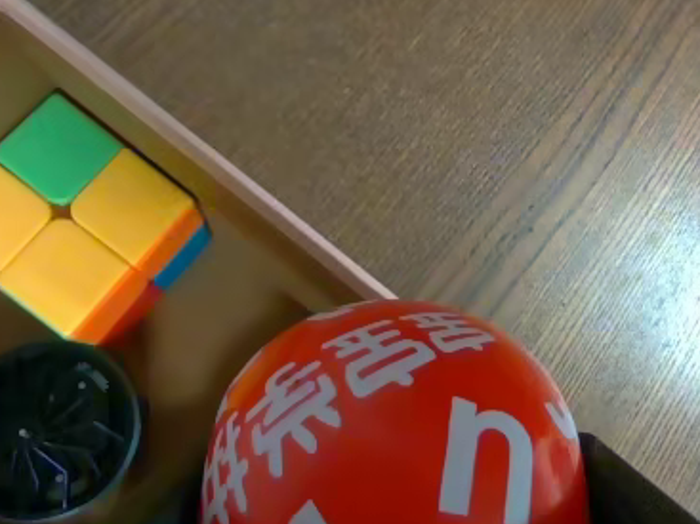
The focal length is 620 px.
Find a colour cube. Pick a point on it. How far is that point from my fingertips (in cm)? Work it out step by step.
Where the fingertips would meet: at (394, 468), depth ~ 9.5 cm
Colour cube: at (69, 221), depth ~ 16.5 cm
Forward = object depth - fingertip depth = 16.5 - 9.5 = 7.0 cm
Right of the fingertips ~ -8.8 cm
Down from the fingertips ~ -4.1 cm
Distance = sqrt(forward**2 + right**2 + down**2) = sqrt(7.0**2 + (-8.8)**2 + (-4.1)**2) = 12.0 cm
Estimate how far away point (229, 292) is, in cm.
21.8
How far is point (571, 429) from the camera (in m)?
0.08
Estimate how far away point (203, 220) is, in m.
0.19
